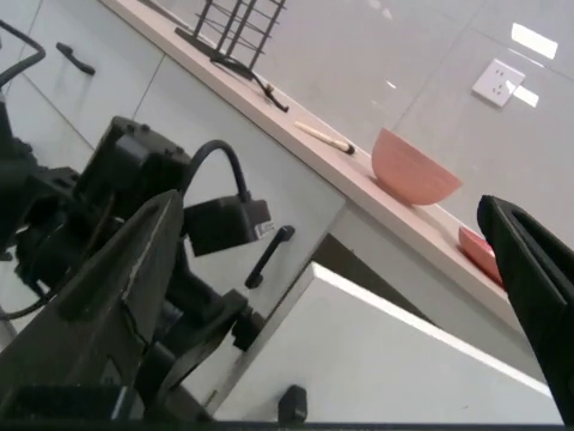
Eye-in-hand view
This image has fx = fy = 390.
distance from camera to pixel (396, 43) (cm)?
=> Roughly 101.1 cm.
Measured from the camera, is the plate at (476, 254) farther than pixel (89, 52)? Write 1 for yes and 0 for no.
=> 0
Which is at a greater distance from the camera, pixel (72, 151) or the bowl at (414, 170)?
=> Pixel (72, 151) is farther.
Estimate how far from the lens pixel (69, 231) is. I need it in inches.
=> It's 9.9 in away.
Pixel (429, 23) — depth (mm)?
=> Approximately 969 mm.
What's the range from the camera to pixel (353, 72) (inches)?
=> I'd estimate 42.2 in.
